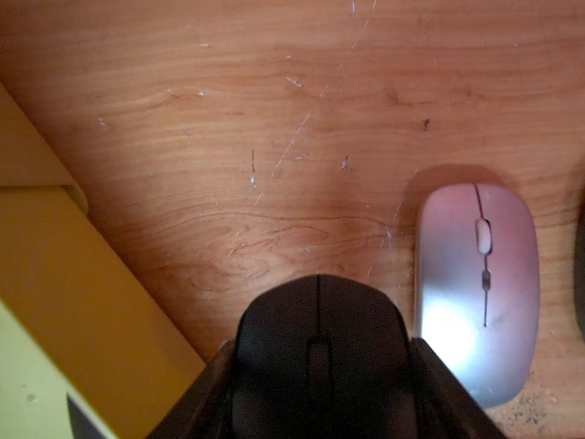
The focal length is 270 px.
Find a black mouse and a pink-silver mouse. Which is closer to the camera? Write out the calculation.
Black mouse: at (322, 378), depth ≈ 6.6 cm
Pink-silver mouse: at (477, 276), depth ≈ 12.5 cm
Depths: 6.6 < 12.5
Closer: black mouse
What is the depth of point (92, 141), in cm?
15.0
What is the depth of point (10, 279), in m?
0.099
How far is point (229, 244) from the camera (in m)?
0.151
